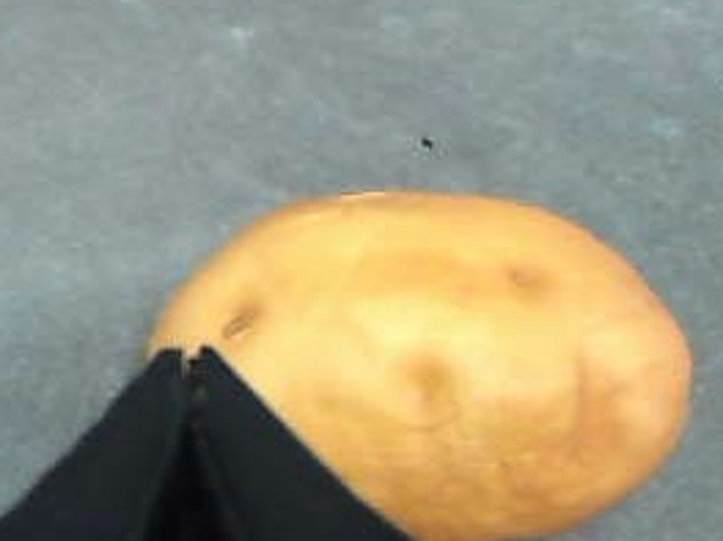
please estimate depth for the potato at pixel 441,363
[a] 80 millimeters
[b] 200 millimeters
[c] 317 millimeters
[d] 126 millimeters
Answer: b
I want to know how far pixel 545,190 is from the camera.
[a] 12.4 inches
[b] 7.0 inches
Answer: a
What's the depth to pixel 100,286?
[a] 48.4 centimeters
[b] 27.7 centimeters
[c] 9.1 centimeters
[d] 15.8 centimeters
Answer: b
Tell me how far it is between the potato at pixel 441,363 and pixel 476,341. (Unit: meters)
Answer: 0.007 meters
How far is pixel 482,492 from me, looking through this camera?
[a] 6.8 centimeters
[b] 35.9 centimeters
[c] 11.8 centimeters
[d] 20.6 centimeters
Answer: d
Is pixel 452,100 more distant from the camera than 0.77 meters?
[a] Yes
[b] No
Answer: b
